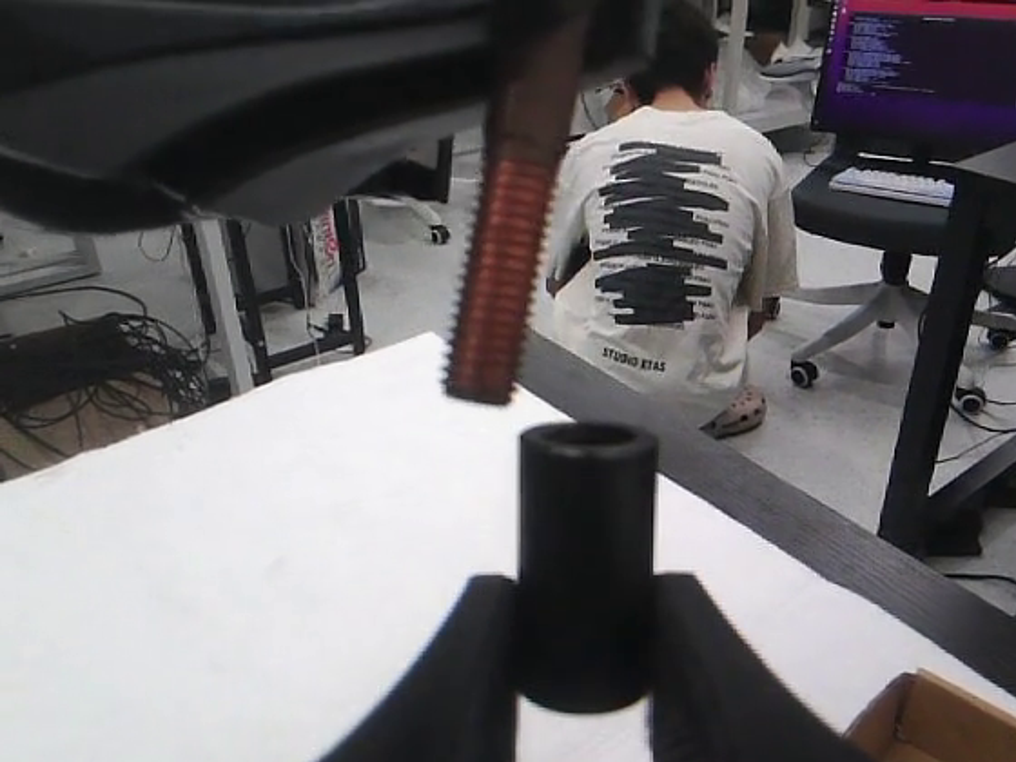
Question: How long is the black sleeve at [585, 547] in actual size?
A. 1.4 in B. 0.9 in C. 2.2 in D. 0.6 in
Answer: A. 1.4 in

Question: I'm about to grab the black sleeve at [585, 547]. How wide is it?
A. 1.1 in B. 0.7 in
Answer: B. 0.7 in

Question: How far is the box at [944, 752] from the black sleeve at [585, 547]?
A. 10.4 in B. 14.9 in
Answer: B. 14.9 in

